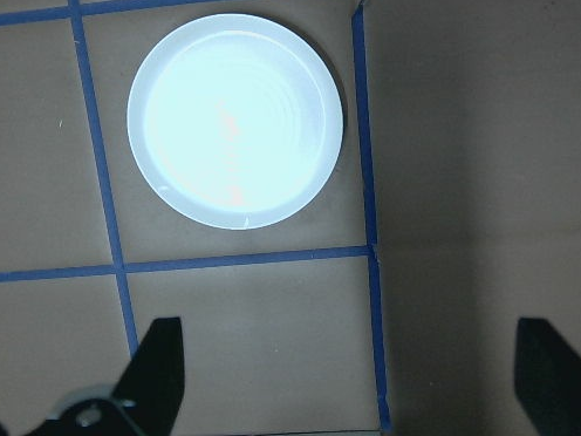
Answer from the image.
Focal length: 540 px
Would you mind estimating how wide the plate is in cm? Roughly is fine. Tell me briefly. 19 cm wide.
